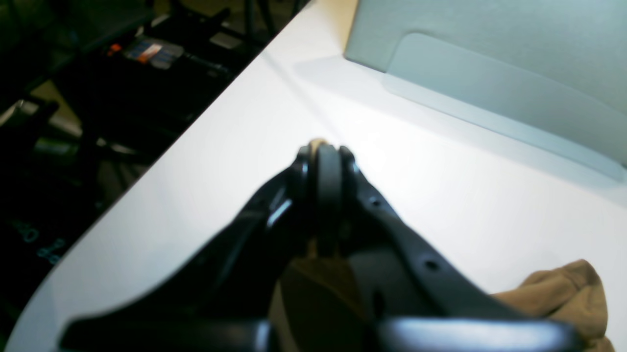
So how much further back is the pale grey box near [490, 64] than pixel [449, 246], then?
Approx. 13.4 cm.
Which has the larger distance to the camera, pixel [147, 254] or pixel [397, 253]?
Pixel [147, 254].
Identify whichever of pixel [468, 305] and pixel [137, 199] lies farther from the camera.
Pixel [137, 199].
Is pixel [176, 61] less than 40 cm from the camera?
No.
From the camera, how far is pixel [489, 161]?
Approx. 47.1 cm.
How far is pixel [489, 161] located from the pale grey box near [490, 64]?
Approx. 18.8 cm.
